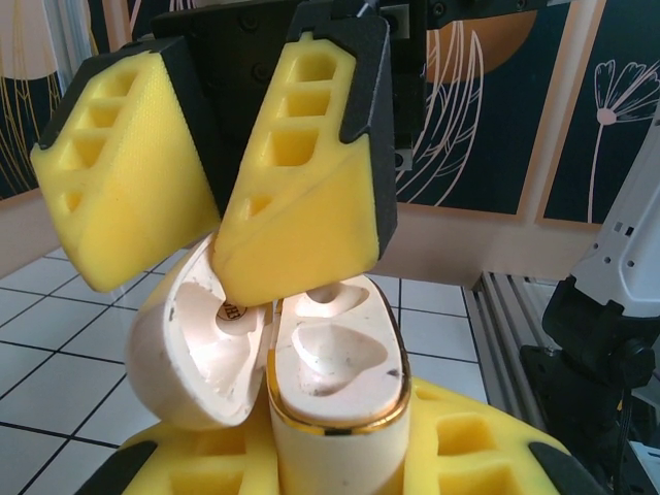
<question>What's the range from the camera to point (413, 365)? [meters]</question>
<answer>Close to 0.494 metres.</answer>
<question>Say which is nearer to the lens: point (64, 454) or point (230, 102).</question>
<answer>Point (230, 102) is the nearer one.</answer>
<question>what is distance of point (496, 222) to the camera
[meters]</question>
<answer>Looks like 0.688 metres.</answer>
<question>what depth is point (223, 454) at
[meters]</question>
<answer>I'd estimate 0.065 metres.</answer>
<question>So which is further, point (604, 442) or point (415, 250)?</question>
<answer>Point (415, 250) is the more distant one.</answer>
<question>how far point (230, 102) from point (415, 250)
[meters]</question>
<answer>My estimate is 0.627 metres.</answer>
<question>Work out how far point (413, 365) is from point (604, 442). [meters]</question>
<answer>The distance is about 0.200 metres.</answer>
